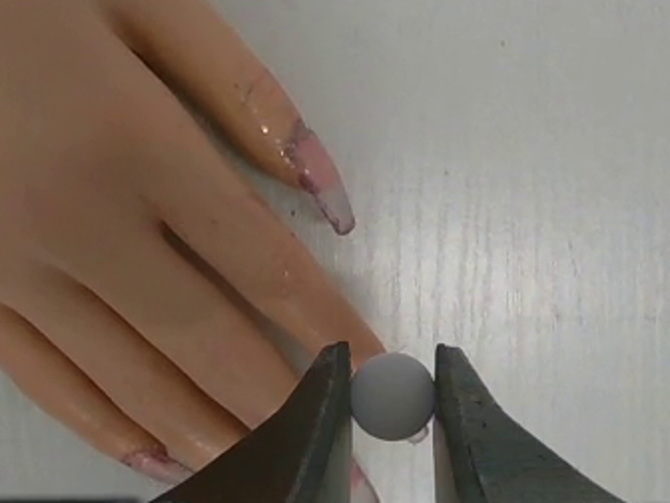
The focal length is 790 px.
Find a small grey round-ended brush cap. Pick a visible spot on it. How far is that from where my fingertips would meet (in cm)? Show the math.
Where the fingertips would meet: pixel (394, 364), depth ≈ 14.9 cm
Small grey round-ended brush cap: pixel (391, 390), depth ≈ 13.1 cm
Ahead = object depth - fingertip depth = 13.1 - 14.9 = -1.8 cm
Right of the fingertips ≈ 0.0 cm
Down from the fingertips ≈ 0.2 cm
Straight-line distance = √(ahead² + right² + down²) = √((-1.8)² + 0.0² + 0.2²) = 1.8 cm
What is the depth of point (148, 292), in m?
0.161
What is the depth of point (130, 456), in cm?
17.8
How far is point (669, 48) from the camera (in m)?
0.204
